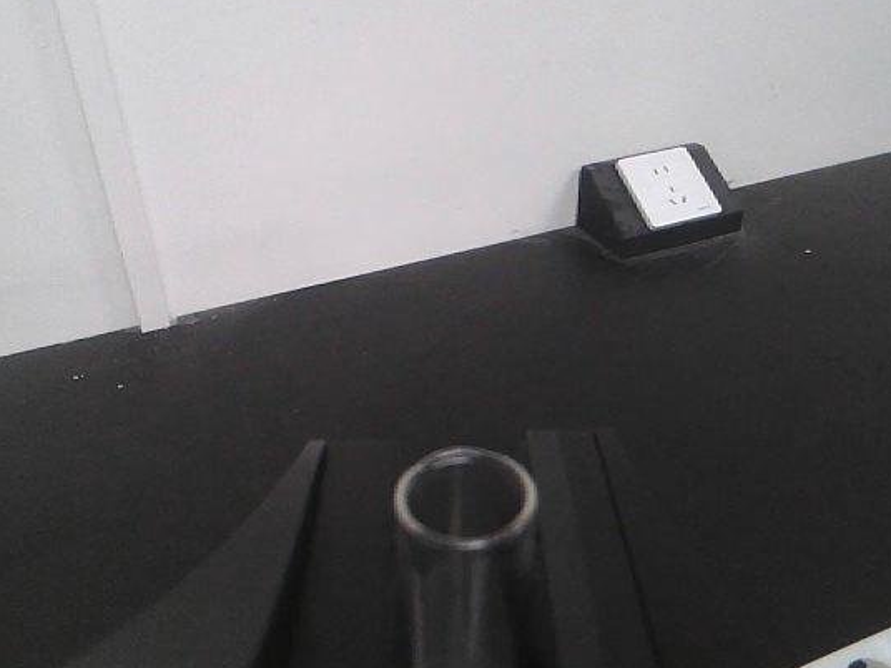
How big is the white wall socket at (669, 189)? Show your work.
Actual size ~ 8.3 cm
Edges: (649, 153), (687, 220)
Apparent size = sqrt((687 - 649)**2 + (220 - 153)**2) = 77 px
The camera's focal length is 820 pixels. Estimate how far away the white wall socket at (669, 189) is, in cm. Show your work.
Depth = focal length * actual size / apparent size = 820 * 8.3 / 77 = 88.4 cm
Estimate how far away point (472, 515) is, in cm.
10.1
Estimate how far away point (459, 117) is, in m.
0.757
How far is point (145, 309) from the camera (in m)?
0.708
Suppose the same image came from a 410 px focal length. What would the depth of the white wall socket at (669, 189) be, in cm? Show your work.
Depth = focal length * actual size / apparent size = 410 * 8.3 / 77 = 44.2 cm
